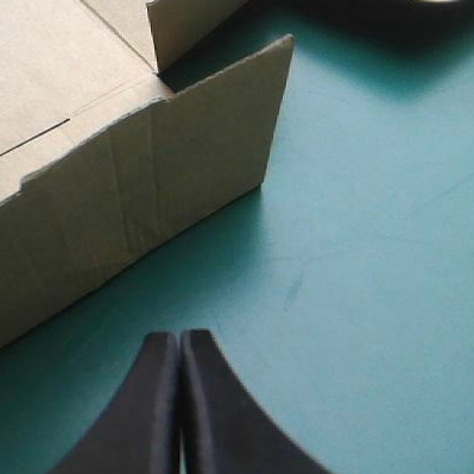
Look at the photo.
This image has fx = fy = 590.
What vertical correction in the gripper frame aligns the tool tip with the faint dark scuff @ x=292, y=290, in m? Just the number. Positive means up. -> -0.06
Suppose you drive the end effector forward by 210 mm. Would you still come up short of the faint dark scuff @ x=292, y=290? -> No.
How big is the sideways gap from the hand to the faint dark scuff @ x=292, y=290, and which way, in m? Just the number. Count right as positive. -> +0.06
